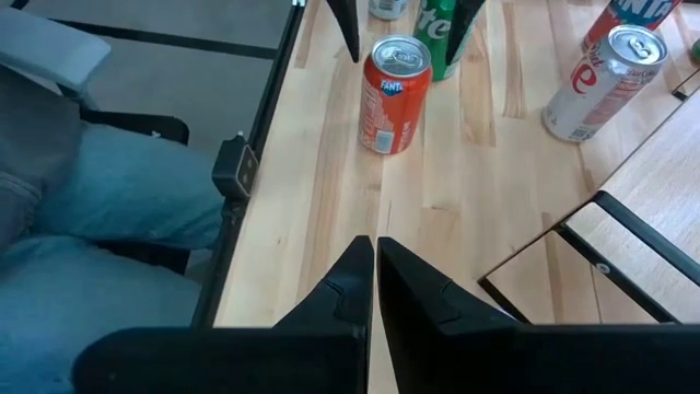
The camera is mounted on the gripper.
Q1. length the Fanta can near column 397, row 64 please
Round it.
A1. Tip to tip, the Fanta can near column 397, row 64 measures about 5 inches.

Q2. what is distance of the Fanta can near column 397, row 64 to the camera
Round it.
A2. The Fanta can near column 397, row 64 is at a depth of 13 inches.

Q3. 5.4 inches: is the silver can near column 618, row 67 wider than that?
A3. No

